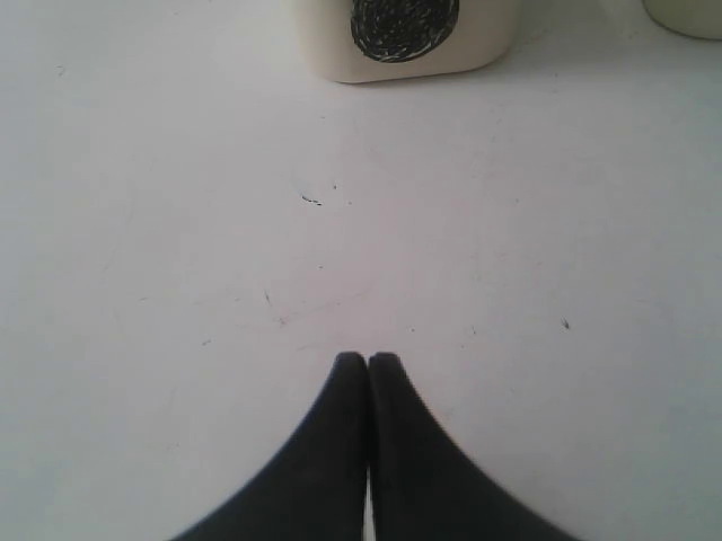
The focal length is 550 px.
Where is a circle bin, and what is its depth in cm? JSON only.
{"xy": [406, 46], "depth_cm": 33.7}
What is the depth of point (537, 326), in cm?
24.2
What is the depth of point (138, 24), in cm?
44.9
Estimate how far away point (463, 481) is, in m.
0.071
